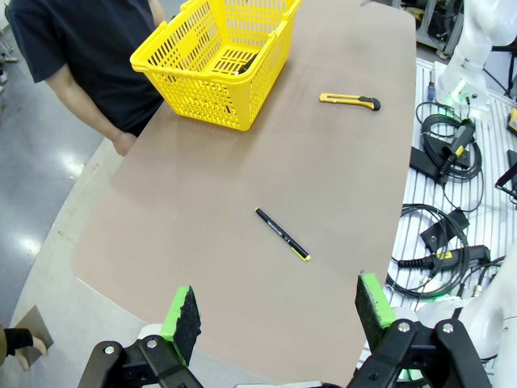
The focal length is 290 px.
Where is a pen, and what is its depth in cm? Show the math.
Pixel: (283, 234)
Endpoints: (257, 208), (309, 260)
Apparent size = sqrt((309 - 257)^2 + (260 - 208)^2) = 74 px
Actual size ≈ 13.4 cm
Depth = focal length * actual size / apparent size = 290 * 13.4 / 74 = 52.5 cm
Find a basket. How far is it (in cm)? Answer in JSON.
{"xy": [193, 102], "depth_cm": 56.1}
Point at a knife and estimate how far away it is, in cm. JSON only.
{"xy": [349, 100], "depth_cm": 63.1}
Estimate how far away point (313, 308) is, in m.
0.460
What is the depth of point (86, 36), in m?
0.558
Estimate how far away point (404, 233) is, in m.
0.643
